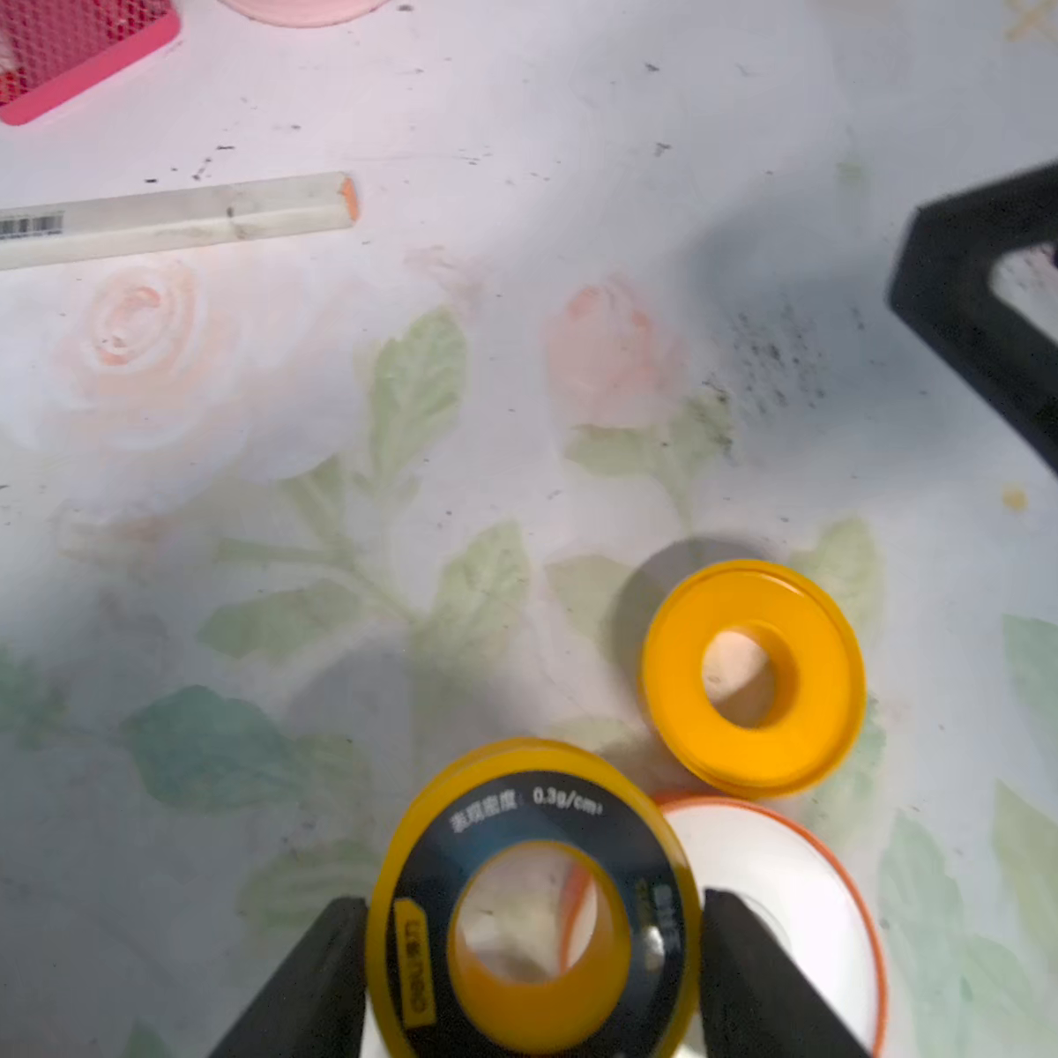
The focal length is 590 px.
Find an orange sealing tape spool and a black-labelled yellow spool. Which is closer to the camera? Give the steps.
Orange sealing tape spool: pixel (758, 762), depth ≈ 14.6 cm
Black-labelled yellow spool: pixel (529, 791), depth ≈ 8.9 cm
Compare the depths: 8.9 < 14.6
Answer: black-labelled yellow spool
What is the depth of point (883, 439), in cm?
17.8
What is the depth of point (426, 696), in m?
0.162
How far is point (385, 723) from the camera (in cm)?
16.1
